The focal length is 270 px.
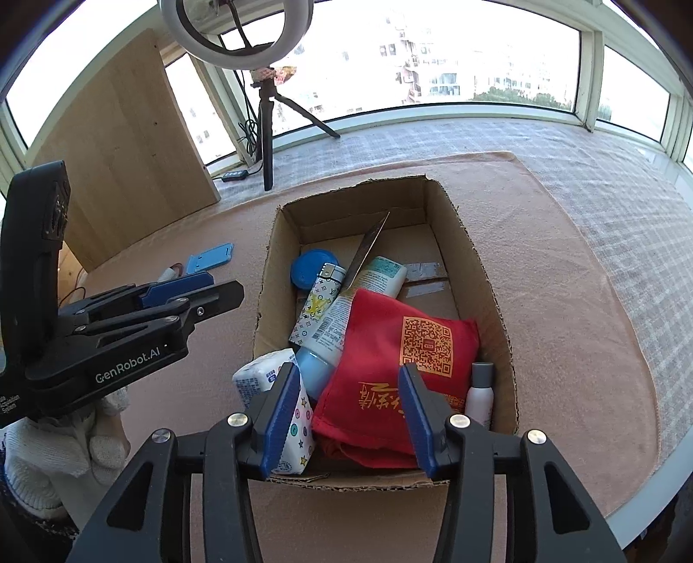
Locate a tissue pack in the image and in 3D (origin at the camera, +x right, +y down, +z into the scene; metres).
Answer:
(262,372), at (-0.048, 0.040, 0.141)

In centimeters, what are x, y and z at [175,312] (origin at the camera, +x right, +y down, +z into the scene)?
(-9.0, 0.6, 11.8)

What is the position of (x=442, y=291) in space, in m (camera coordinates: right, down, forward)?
(0.089, -0.009, 0.241)

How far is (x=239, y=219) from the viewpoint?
15.09 inches

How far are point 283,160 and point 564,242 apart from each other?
1.626ft

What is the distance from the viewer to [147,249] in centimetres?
43.2

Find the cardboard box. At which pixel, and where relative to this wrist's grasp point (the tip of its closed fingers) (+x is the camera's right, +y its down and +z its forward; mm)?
(477, 269), offset (95, -60, 53)

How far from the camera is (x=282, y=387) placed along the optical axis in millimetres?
94

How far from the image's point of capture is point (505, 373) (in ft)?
0.47

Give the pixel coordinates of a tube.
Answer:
[342, 319]

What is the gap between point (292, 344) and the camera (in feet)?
0.79

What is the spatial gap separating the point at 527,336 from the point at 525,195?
0.21 meters

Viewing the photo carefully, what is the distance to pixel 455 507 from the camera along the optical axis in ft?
0.14

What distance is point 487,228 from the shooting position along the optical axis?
10.74 inches

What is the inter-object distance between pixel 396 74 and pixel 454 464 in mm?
627

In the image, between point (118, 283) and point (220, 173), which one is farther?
point (220, 173)

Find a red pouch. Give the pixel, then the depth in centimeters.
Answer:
(399, 347), 16.5 centimeters

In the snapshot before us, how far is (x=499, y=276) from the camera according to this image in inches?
9.41

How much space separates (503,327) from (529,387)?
8.3 centimetres

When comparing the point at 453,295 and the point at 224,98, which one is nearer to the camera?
the point at 453,295

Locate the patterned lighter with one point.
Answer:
(318, 303)

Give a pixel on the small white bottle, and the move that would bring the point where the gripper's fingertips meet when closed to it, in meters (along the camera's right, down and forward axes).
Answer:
(479, 392), offset (0.086, 0.024, 0.025)
